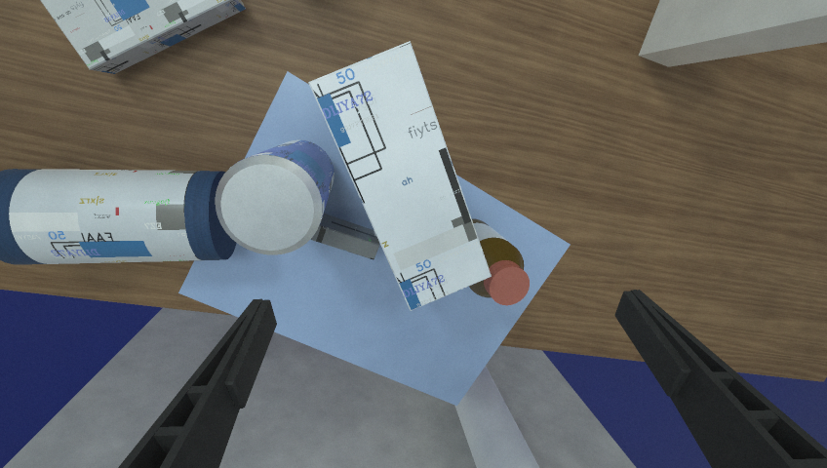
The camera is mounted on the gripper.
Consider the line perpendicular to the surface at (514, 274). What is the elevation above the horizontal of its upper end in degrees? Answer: 90
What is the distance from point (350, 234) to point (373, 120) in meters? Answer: 0.12
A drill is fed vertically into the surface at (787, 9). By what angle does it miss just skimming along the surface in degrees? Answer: 0
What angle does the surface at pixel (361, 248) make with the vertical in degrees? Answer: 90
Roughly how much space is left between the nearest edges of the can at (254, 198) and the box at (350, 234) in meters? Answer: 0.01
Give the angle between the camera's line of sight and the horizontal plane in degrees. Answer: 71
